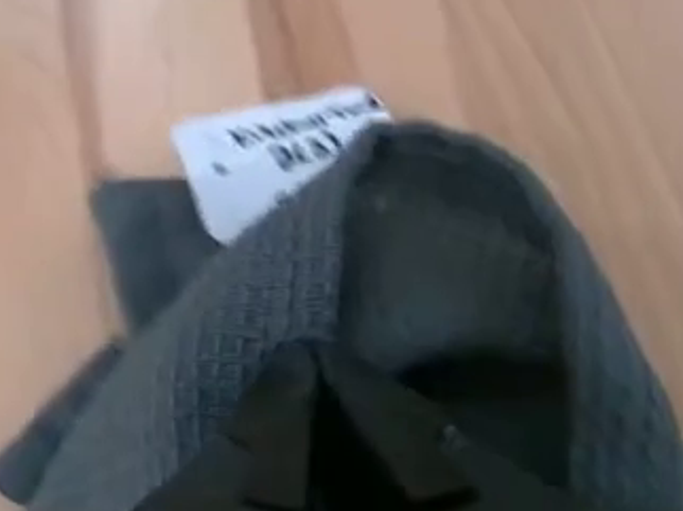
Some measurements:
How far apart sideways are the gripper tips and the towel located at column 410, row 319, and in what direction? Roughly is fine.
2 cm right
